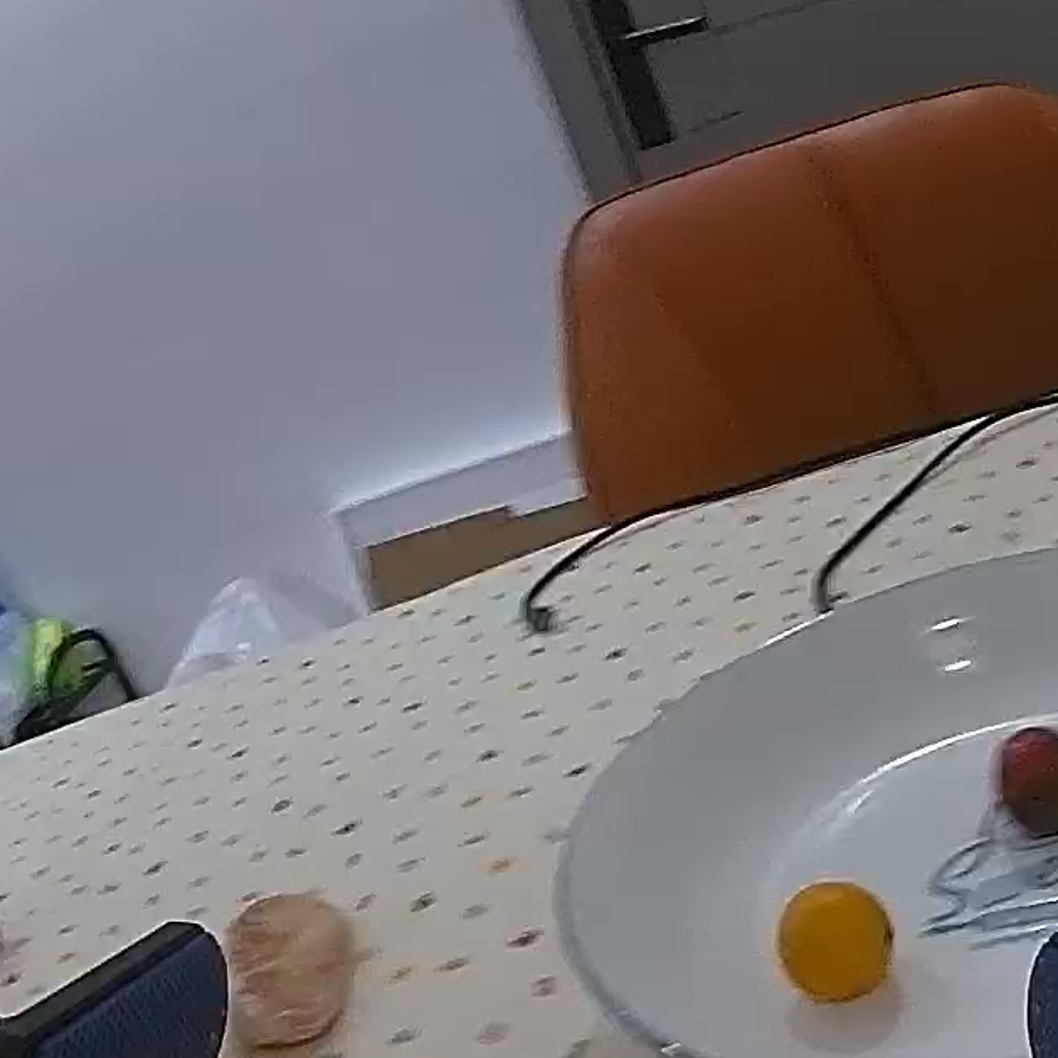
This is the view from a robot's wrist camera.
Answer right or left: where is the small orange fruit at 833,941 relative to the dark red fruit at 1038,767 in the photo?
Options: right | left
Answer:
left
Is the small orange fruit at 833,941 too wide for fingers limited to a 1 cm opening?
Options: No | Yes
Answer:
Yes
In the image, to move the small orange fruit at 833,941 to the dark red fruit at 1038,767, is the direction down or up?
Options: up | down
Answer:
up
